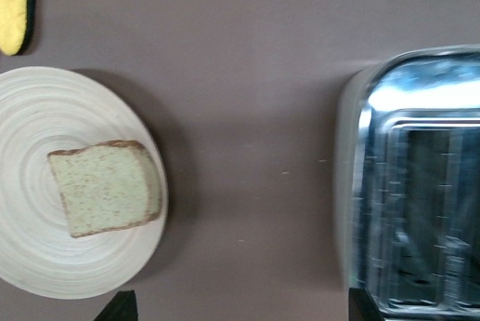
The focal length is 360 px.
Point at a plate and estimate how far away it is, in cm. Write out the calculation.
Position in the image: (30, 112)
Edges: (67, 71), (67, 298)
Apparent span = 298 - 71 = 227 px
Real span ≈ 30.1 cm
Distance = focal length · real span / apparent span = 360 · 30.1 / 227 = 47.7 cm
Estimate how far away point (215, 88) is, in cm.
44.9
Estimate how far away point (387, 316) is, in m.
0.29
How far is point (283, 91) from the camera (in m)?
0.44
